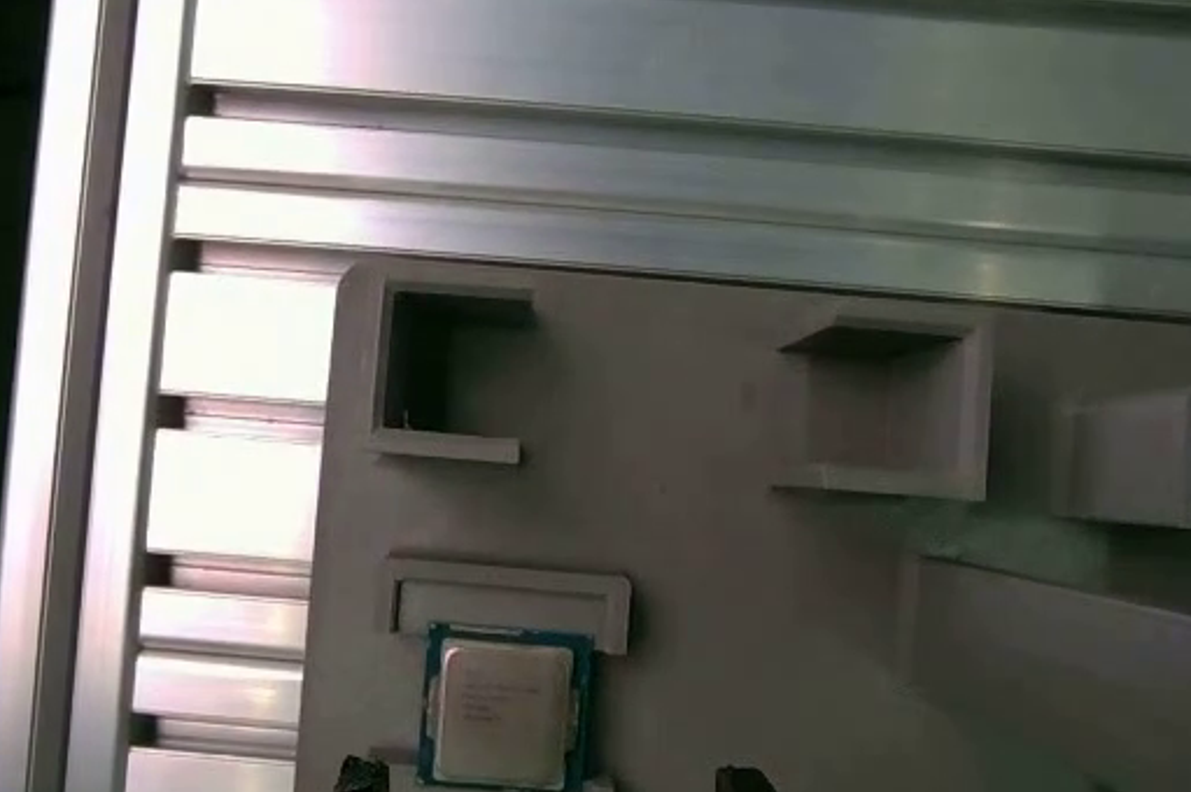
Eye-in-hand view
Ignore everything else; how wide is the chip at (x=504, y=688)? Roughly is fine. Spell it out.
=> four centimetres
Estimate depth: the chip at (x=504, y=688). Roughly is fine. Spell it out.
=> twenty-one centimetres
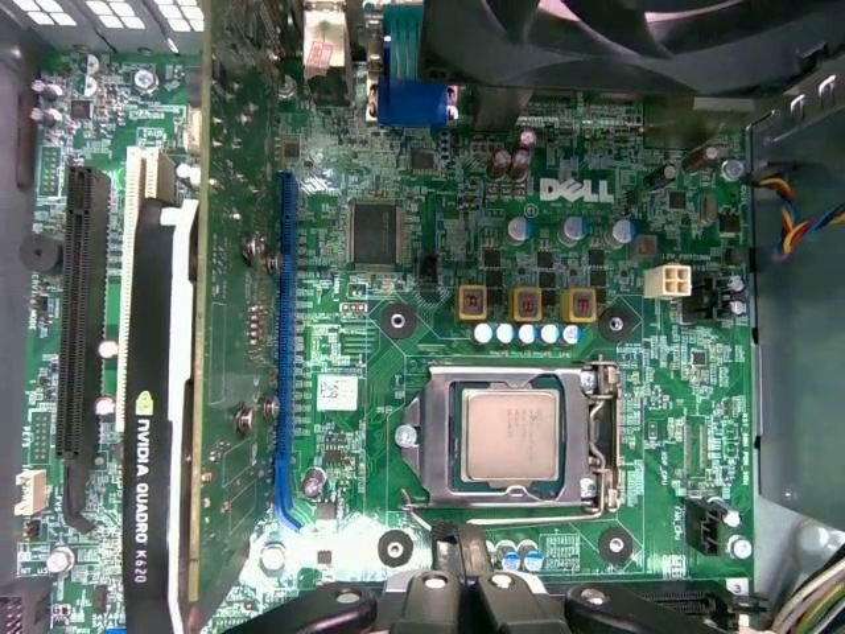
Ignore everything else; how wide is the small square silver cpu at (x=511, y=425)? Roughly is fine. Spell it out.
=> three centimetres
Estimate depth: the small square silver cpu at (x=511, y=425). Roughly is fine. Spell it out.
=> seventeen centimetres
